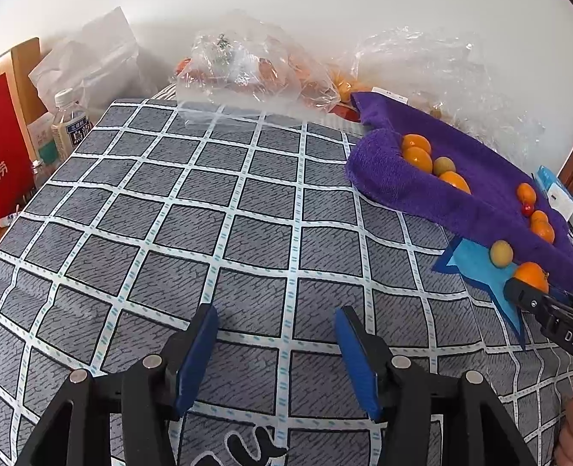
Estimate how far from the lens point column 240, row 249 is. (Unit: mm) About 145 mm
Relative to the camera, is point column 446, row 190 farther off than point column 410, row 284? Yes
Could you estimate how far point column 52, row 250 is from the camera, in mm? About 112 mm
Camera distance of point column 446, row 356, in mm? About 119 mm
